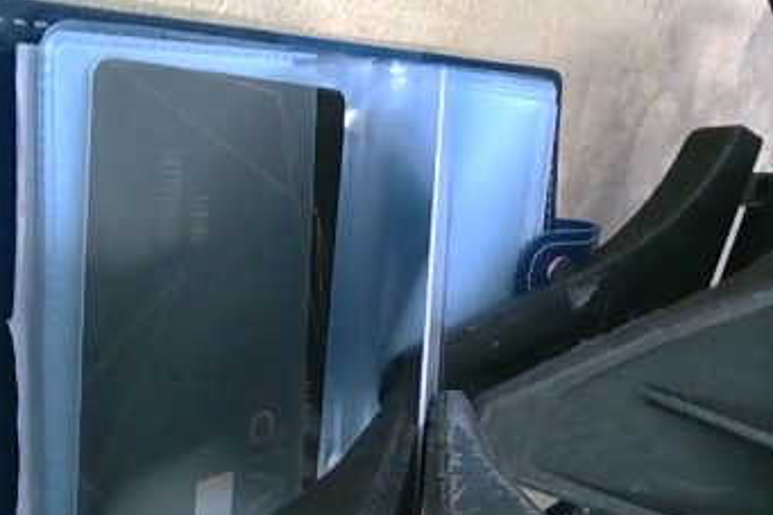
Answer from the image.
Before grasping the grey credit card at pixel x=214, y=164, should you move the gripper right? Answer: No
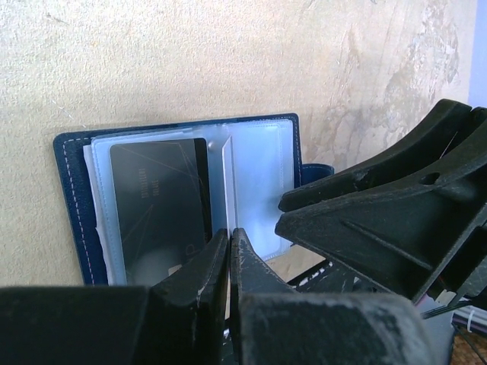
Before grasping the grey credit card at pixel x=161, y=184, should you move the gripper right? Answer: No
